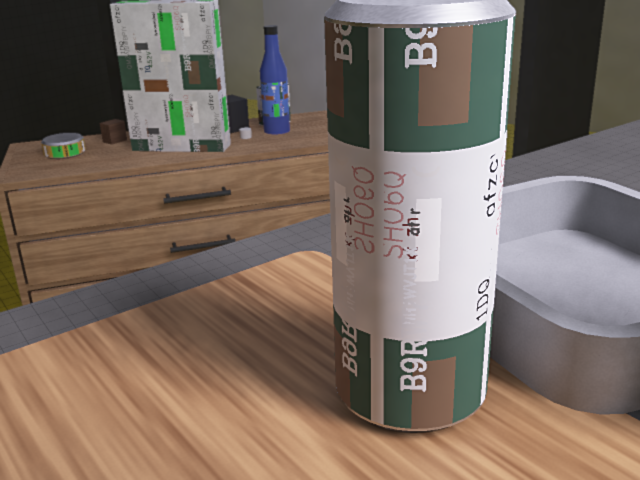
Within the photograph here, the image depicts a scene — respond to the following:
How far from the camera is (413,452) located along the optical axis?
223 mm

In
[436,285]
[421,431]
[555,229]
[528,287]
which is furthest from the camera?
[555,229]

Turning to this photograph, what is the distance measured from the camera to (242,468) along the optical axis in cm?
21.9

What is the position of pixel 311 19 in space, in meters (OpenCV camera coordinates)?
(-0.022, -0.573, 1.831)

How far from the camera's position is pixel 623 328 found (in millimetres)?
229

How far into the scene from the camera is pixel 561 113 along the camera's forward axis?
2.245 m

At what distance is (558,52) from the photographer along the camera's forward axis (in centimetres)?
214.0

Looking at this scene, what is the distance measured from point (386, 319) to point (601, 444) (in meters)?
0.081

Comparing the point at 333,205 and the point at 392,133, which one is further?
the point at 333,205

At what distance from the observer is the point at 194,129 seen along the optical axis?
1460mm

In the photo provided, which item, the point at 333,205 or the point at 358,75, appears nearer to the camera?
the point at 358,75

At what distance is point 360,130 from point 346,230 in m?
0.032

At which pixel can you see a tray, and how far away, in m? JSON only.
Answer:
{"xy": [577, 276], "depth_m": 0.321}

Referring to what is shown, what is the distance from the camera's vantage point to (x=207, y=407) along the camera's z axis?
0.248 m

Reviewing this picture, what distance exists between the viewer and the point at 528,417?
236mm

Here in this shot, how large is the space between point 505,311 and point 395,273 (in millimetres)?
70

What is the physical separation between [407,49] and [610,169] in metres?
0.331

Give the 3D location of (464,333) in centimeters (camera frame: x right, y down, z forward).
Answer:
(4.4, 2.9, 21.5)
